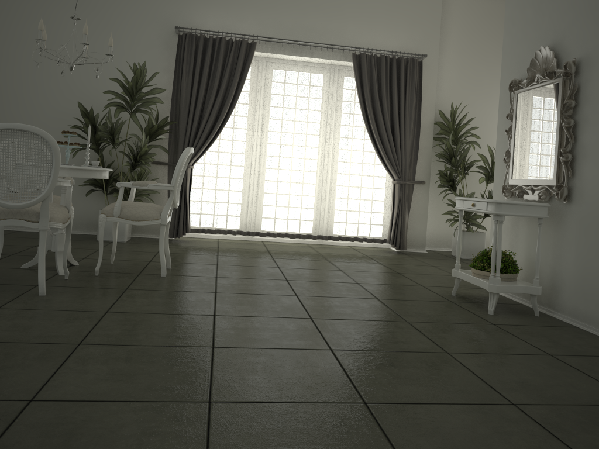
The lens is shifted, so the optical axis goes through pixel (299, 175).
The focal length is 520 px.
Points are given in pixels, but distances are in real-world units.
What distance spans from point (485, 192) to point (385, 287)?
388 centimetres

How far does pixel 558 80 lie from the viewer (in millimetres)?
3751

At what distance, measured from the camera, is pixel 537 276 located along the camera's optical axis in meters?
3.66

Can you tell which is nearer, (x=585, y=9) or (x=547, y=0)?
(x=585, y=9)

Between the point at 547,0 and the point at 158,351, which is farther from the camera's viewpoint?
the point at 547,0

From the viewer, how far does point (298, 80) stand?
268 inches

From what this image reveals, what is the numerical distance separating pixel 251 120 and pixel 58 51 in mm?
2525

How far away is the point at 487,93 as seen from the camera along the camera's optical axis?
7565 millimetres

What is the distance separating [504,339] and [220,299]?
180 centimetres

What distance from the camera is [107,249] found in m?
5.29

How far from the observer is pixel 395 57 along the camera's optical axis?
677cm

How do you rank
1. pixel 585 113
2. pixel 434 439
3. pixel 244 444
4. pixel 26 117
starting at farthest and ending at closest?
pixel 26 117
pixel 585 113
pixel 434 439
pixel 244 444

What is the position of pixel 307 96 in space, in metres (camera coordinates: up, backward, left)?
(1.05, -6.85, -0.11)

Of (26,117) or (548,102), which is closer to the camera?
(548,102)

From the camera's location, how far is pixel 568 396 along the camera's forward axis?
219 centimetres

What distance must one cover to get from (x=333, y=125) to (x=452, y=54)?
2.18 m

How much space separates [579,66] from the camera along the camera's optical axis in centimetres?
364

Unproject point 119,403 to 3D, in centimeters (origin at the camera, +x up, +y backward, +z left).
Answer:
(-80, -183, 64)

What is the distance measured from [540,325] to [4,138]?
20.0ft

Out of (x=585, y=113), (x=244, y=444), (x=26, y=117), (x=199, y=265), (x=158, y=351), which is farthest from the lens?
(x=26, y=117)

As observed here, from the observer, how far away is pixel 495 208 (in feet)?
11.9

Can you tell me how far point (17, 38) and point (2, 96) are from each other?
2.42ft

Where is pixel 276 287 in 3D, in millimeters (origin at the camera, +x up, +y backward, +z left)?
(-870, -4024, 180)
